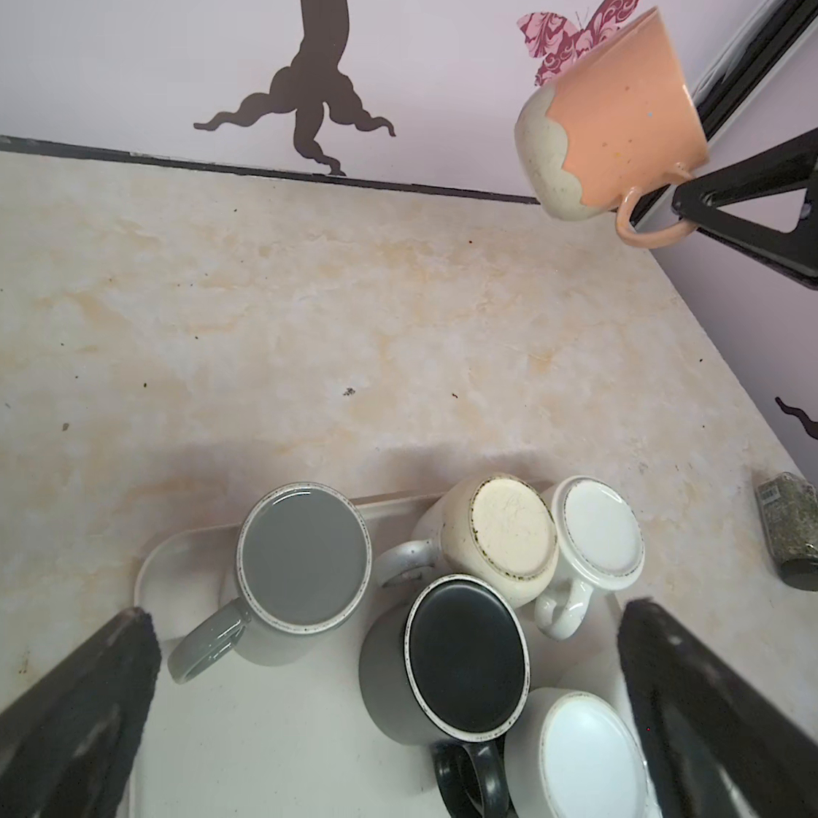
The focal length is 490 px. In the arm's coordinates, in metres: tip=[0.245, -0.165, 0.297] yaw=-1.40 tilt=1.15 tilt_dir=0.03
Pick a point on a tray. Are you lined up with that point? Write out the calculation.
Tray: pixel (263, 740)
Going straight down, the gripper lands at: (249, 733)
Error right in the picture ≈ 0.009 m
Error up in the picture ≈ -0.004 m
Picture right, in the arm's axes = (cos(yaw), sin(yaw)) = (cos(-1.40), sin(-1.40)) = (0.170, -0.985)
Picture up, in the arm's axes = (-sin(yaw), cos(yaw)) = (0.985, 0.170)
Move = error right × picture right + error up × picture up = 0.009 × (0.170, -0.985) + (-0.004) × (0.985, 0.170) = (-0.002, -0.010) m
Target = tip + move = (0.245, -0.165) + (-0.002, -0.010) = (0.243, -0.175) m
Distance to move = √((-0.002)² + (-0.010)²) = 0.010 m
Lined up (within 0.02 m)? 0.010 < 0.02, so yes
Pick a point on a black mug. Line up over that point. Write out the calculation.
Black mug: pixel (443, 661)
Going straight down, the gripper lands at: (249, 733)
Error right in the picture ≈ 0.096 m
Error up in the picture ≈ 0.026 m
Picture right, in the arm's axes = (cos(yaw), sin(yaw)) = (cos(-1.40), sin(-1.40)) = (0.170, -0.985)
Picture up, in the arm's axes = (-sin(yaw), cos(yaw)) = (0.985, 0.170)
Move = error right × picture right + error up × picture up = 0.096 × (0.170, -0.985) + 0.026 × (0.985, 0.170) = (0.042, -0.090) m
Target = tip + move = (0.245, -0.165) + (0.042, -0.090) = (0.287, -0.255) m
Distance to move = √(0.042² + (-0.090)²) = 0.099 m
Lined up before the move (within 0.02 m)? 0.099 ≥ 0.02, so no
